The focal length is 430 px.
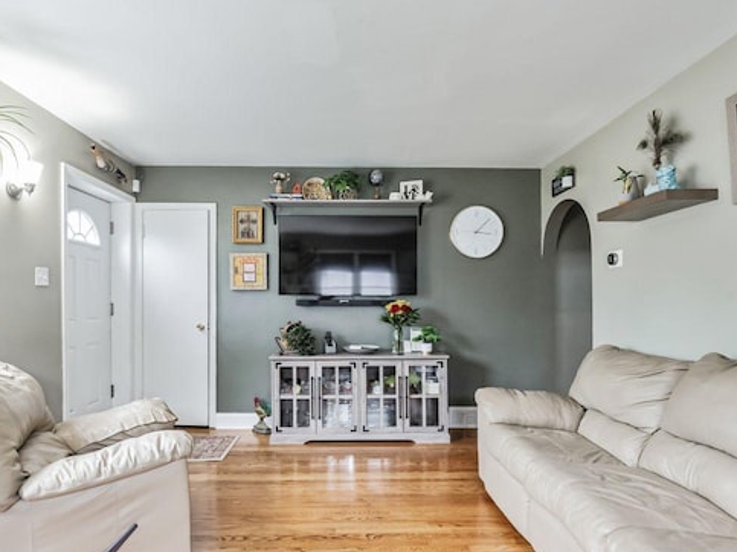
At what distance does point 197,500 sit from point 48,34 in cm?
258

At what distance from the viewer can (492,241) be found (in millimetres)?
4162

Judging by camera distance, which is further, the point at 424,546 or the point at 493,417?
the point at 493,417

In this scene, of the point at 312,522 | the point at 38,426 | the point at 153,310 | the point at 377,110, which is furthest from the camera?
the point at 153,310

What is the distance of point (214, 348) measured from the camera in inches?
155

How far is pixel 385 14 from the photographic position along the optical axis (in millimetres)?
1887

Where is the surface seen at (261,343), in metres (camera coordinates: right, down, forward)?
(-1.01, 0.64, 3.99)

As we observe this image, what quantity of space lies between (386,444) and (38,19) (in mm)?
3464

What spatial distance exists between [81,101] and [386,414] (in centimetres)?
316

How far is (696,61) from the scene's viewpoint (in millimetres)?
2319

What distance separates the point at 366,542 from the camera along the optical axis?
2.10 m

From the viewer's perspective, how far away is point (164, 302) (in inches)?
154

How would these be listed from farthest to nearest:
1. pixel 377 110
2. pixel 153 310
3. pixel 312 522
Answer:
pixel 153 310, pixel 377 110, pixel 312 522

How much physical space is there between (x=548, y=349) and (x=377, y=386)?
1748mm

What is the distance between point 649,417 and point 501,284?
215 cm

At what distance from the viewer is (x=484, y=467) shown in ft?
8.73

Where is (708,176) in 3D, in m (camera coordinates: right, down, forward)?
(1.69, -0.49, 2.23)

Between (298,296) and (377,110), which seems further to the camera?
(298,296)

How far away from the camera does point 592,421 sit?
2434 millimetres

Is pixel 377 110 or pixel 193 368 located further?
pixel 193 368

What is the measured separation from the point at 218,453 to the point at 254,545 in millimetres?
1345

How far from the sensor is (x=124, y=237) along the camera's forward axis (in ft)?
12.6

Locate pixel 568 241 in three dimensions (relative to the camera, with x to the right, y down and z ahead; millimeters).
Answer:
(1909, -324, 4221)
